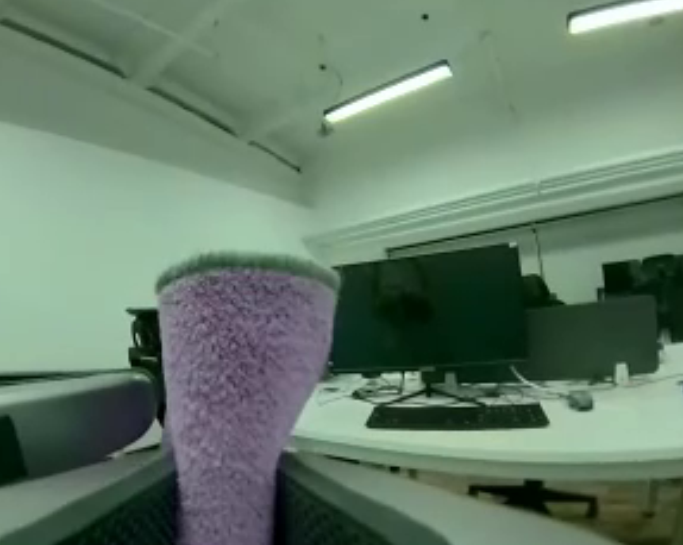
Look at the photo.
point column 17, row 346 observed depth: 155 centimetres.
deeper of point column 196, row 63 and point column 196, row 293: Point column 196, row 63.
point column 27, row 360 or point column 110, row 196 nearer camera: Point column 27, row 360.
